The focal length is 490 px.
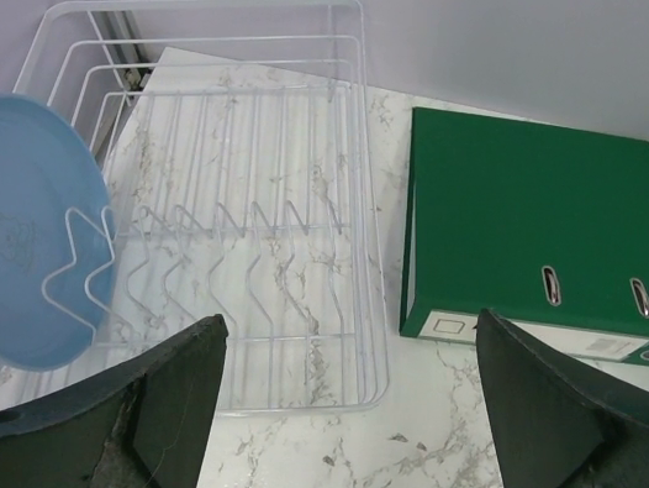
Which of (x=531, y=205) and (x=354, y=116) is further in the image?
(x=354, y=116)

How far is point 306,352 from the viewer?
436 mm

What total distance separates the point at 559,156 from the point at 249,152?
340mm

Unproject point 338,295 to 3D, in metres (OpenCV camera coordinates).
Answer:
(0.014, 0.050, 0.463)

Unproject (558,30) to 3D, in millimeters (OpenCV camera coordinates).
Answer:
(233, -213, 473)

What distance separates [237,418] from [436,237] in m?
0.232

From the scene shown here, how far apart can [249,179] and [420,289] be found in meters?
0.231

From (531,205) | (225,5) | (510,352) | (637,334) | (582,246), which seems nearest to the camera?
(510,352)

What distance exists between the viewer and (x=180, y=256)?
1.568 ft

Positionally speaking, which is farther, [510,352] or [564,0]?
[564,0]

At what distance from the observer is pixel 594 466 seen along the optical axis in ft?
0.235

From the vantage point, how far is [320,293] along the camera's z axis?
1.522 feet

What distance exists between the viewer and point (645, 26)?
1.472 ft

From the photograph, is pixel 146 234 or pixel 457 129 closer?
pixel 146 234

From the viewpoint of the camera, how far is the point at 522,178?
0.490 m

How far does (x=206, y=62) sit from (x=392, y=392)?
0.442 meters

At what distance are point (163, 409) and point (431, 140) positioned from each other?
0.476 meters

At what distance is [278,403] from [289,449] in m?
0.039

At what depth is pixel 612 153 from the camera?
53.0cm

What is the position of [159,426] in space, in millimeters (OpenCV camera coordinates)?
(-34, 38, 100)

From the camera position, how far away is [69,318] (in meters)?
0.400

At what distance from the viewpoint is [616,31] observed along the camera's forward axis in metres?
0.460

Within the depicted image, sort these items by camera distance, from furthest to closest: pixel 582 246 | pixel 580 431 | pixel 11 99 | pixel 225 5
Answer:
pixel 225 5
pixel 582 246
pixel 11 99
pixel 580 431
